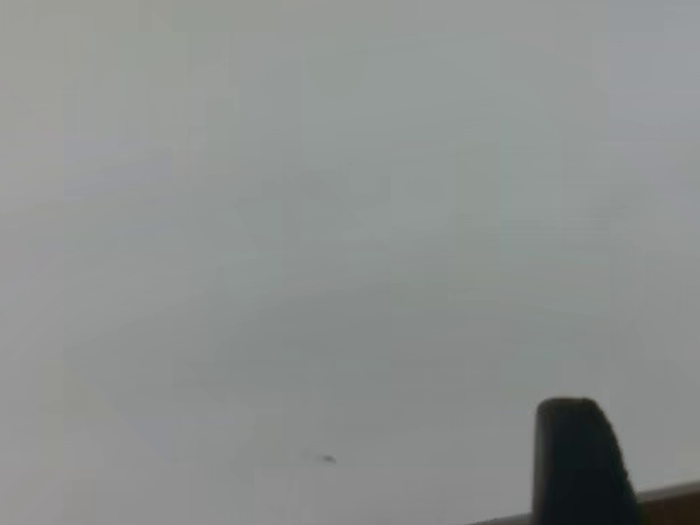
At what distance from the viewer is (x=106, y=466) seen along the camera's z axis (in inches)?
15.34

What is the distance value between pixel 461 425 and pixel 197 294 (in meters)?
0.12

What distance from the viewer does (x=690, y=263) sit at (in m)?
0.40

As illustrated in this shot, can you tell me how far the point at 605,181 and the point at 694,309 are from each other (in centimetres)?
6.4

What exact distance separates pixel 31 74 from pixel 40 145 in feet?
0.13

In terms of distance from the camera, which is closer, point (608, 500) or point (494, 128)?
point (608, 500)

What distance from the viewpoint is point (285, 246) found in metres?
0.42

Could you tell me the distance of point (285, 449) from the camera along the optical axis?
0.38m

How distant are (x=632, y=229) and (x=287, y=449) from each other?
6.28 inches

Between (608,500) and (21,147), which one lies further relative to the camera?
(21,147)

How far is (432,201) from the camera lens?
42.6 cm

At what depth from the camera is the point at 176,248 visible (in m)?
0.43

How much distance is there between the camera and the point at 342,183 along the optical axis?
435 millimetres

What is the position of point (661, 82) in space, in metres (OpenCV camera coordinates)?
(0.133, -0.077, 0.439)

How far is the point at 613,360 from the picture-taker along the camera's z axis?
38.6 centimetres

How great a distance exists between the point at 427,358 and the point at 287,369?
0.175 ft

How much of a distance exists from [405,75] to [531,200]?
0.272 ft

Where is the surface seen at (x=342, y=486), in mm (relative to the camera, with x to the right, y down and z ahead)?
(-3, 80, 375)

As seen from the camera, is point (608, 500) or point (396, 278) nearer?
point (608, 500)

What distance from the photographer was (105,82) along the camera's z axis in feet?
1.55

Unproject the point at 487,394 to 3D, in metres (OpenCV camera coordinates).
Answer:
(0.051, 0.049, 0.385)
